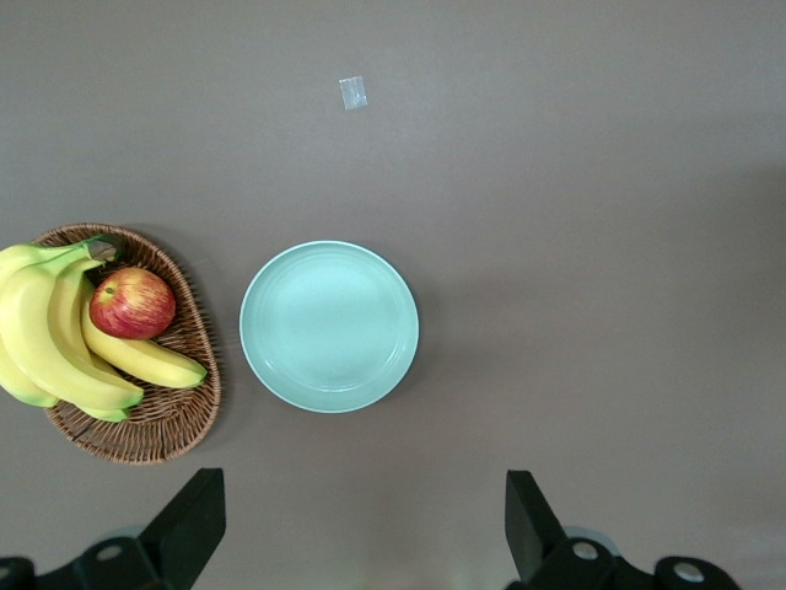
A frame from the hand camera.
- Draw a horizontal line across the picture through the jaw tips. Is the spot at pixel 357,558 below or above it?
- The spot at pixel 357,558 appears below the jaw tips in the picture.
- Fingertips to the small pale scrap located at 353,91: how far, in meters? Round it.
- About 0.44 m from the small pale scrap located at 353,91.
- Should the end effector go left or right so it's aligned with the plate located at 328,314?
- Left!
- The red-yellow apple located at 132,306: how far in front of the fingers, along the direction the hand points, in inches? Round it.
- Estimated 12 in.
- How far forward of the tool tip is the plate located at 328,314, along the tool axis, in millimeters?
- I'd say 385 mm.
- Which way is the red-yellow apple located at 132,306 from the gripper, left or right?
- Hmm, left.
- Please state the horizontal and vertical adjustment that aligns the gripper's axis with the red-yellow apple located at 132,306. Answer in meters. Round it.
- To line the gripper up with the red-yellow apple located at 132,306 in its own frame, it should move 0.25 m to the left and 0.03 m up.
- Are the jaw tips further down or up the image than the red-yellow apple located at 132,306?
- In the image, the jaw tips appear further down.
